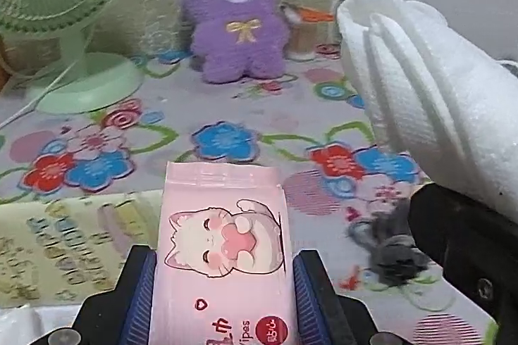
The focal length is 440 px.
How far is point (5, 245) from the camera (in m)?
0.238
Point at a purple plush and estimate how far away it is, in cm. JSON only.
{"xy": [241, 34], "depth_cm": 57.0}
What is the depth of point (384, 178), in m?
0.406
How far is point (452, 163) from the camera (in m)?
0.083
